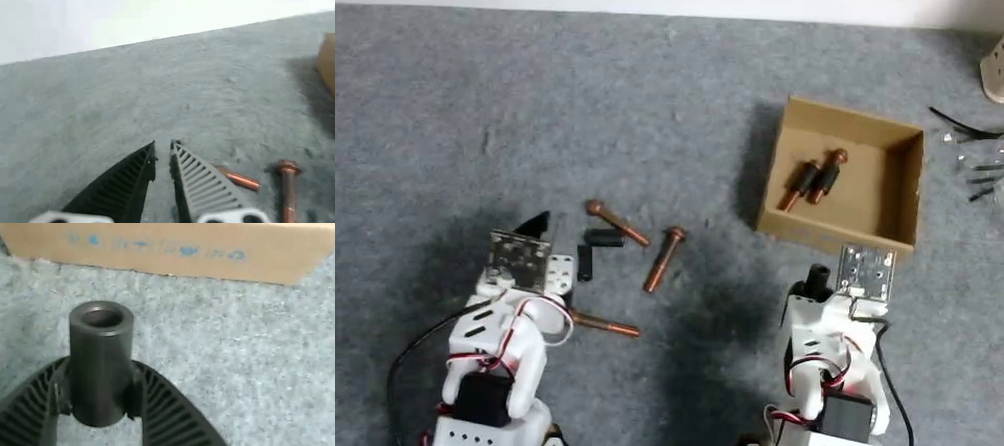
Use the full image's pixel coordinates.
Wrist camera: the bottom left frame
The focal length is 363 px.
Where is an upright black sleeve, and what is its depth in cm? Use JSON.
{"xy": [99, 347], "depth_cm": 10.3}
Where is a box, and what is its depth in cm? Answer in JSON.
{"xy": [167, 240], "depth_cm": 16.3}
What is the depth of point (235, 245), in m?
0.160
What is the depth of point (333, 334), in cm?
17.8
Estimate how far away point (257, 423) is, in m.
0.161
